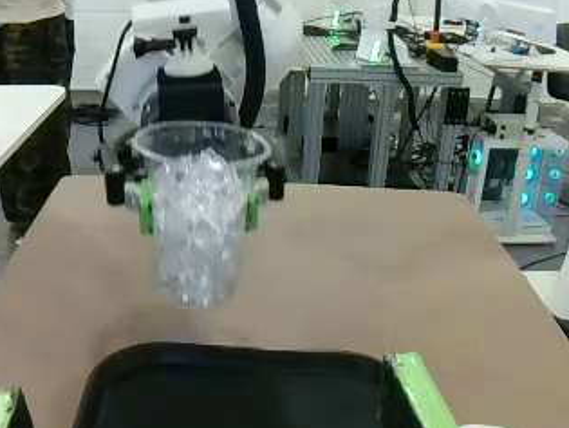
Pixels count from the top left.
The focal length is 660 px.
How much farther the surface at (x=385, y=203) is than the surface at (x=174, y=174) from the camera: 51.8cm.
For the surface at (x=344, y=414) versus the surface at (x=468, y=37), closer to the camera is the surface at (x=344, y=414).
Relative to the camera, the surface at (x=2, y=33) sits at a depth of 195.8cm.
